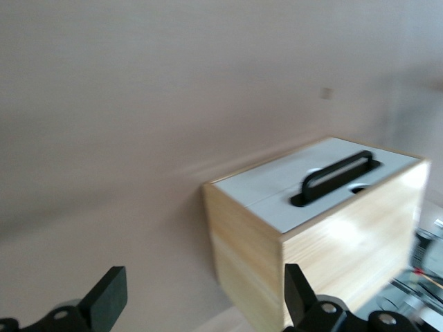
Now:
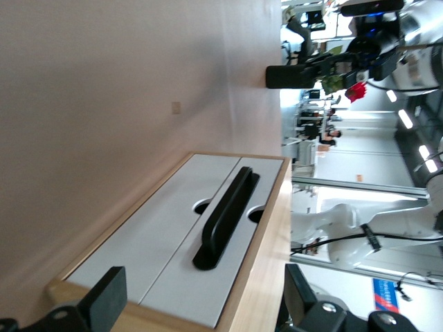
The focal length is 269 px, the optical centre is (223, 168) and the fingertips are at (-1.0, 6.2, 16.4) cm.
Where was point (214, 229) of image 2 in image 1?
[312, 183]
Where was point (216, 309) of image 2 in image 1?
[289, 226]
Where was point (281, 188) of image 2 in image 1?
[401, 178]
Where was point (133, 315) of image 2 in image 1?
[239, 210]
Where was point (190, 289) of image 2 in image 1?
[279, 211]
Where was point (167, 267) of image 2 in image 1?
[271, 196]
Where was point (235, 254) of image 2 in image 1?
[324, 205]
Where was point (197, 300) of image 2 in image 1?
[280, 218]
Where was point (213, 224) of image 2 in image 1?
[313, 177]
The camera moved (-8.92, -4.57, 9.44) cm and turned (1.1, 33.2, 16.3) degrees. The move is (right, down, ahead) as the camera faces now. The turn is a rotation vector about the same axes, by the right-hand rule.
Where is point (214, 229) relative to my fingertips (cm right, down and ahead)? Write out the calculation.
In image 1: (312, 183)
Lens distortion: small
Without the rotation = (312, 183) rotated by (-1.1, -33.2, -16.3) degrees = (155, 185)
Shift in x = 155 − 214 = -59 px
Pixels from centre = 155 − 223 = -68 px
Depth = (focal length × move right − pixels from centre × move ahead) ÷ shift = (269 × (-8.92) − (-68) × 9.44) ÷ (-59) = (-2399.48 − (-641.92)) ÷ (-59) = -1757.56 ÷ (-59) = 29.8 cm
Right of the camera = (x − centre x) × depth ÷ focal length = (214 − 223) × 29.8 ÷ 269 = -1.0 cm
Down from the camera = (y − centre y) × depth ÷ focal length = (229 − 168) × 29.8 ÷ 269 = 6.8 cm
Offset = (right, down, depth) − fingertips = (-1.0, 6.8, 29.8) − (-1.0, 6.2, 16.4) = (0.0, 0.6, 13.4) cm
Would the fingertips close on that exact spot? no
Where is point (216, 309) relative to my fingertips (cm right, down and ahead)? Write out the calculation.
In image 1: (289, 226)
Lens distortion: small
Without the rotation = (289, 226) rotated by (-1.1, -33.2, -16.3) degrees = (146, 234)
Shift in y = 234 − 309 = -75 px
Pixels from centre = 234 − 168 = 66 px
Depth = (focal length × move down − pixels from centre × move ahead) ÷ shift = (269 × (-4.57) − 66 × 9.44) ÷ (-75) = (-1229.33 − 623.04) ÷ (-75) = -1852.37 ÷ (-75) = 24.7 cm
Right of the camera = (x − centre x) × depth ÷ focal length = (216 − 223) × 24.7 ÷ 269 = -0.6 cm
Down from the camera = (y − centre y) × depth ÷ focal length = (309 − 168) × 24.7 ÷ 269 = 12.9 cm
Offset = (right, down, depth) − fingertips = (-0.6, 12.9, 24.7) − (-1.0, 6.2, 16.4) = (0.4, 6.7, 8.3) cm
Would the fingertips close on that exact spot? no
